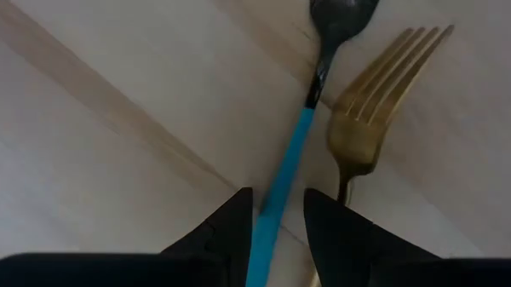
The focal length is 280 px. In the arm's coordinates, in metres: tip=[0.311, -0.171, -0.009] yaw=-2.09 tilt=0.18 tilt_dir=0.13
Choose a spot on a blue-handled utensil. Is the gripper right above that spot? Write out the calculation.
Blue-handled utensil: at (282, 187)
Going straight down, the gripper lands at: (283, 202)
Offset right in the image: about 0.000 m
Offset up in the image: about 0.006 m
Image right, in the arm's axes = (cos(yaw), sin(yaw)) = (cos(-2.09), sin(-2.09)) = (-0.496, -0.868)
Image up, in the arm's axes = (-sin(yaw), cos(yaw)) = (0.868, -0.496)
Move = offset right * image right + offset up * image up = 0.000 * (-0.496, -0.868) + 0.006 * (0.868, -0.496) = (0.005, -0.003) m
New position = tip + move = (0.311, -0.171) + (0.005, -0.003) = (0.316, -0.174) m
Distance to move = sqrt(0.005^2 + (-0.003)^2) = 0.006 m
Lined up (within 0.02 m)? 0.006 < 0.02, so yes
